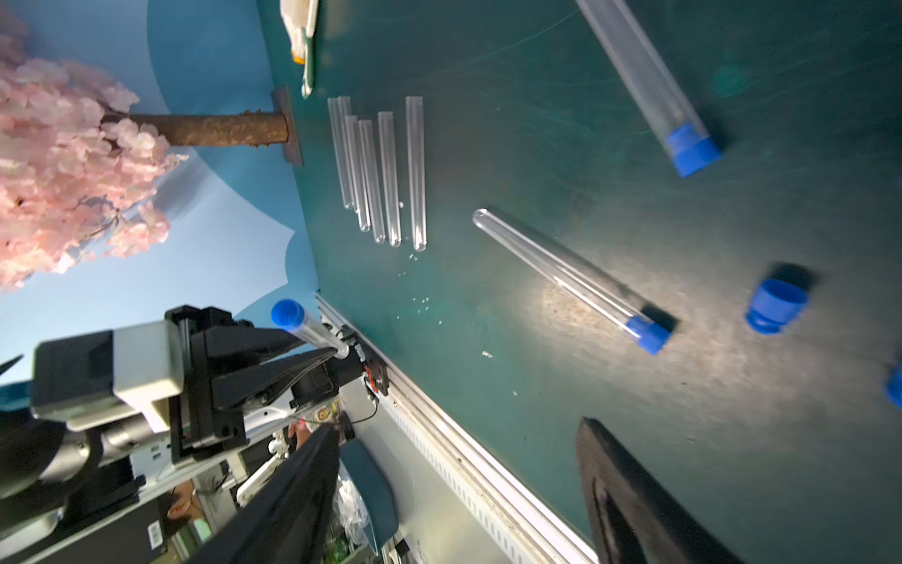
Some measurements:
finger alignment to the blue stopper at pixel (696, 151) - Right 0.110 m / up 0.066 m.
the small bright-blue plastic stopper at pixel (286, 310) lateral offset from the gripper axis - Left 0.128 m.
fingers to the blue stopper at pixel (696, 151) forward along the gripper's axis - 0.087 m.
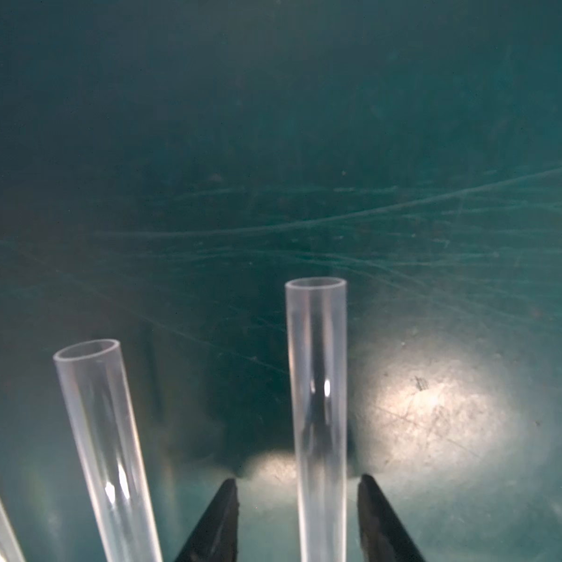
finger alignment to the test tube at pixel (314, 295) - Right 0.004 m / up 0.048 m.
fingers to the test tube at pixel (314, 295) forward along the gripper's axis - 0.015 m.
